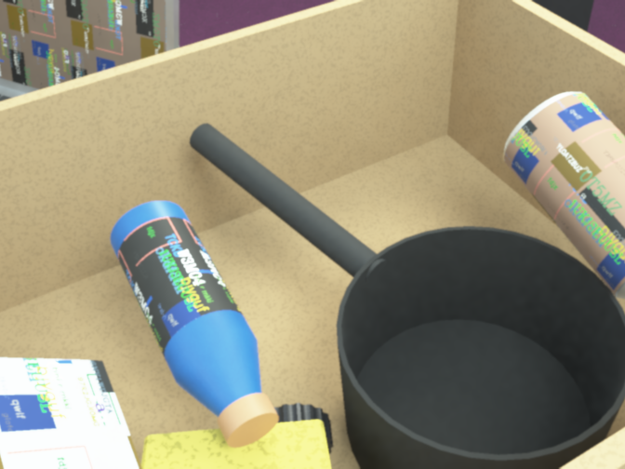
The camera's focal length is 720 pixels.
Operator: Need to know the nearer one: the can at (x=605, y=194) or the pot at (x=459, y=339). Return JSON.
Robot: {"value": "can"}
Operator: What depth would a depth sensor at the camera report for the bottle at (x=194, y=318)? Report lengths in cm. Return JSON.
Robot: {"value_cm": 39.6}
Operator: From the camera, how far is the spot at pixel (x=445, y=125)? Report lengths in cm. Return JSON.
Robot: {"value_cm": 69.7}
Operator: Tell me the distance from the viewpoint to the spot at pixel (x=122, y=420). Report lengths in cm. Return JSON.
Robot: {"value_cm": 36.2}
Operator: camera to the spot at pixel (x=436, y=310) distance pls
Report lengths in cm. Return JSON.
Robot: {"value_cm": 52.5}
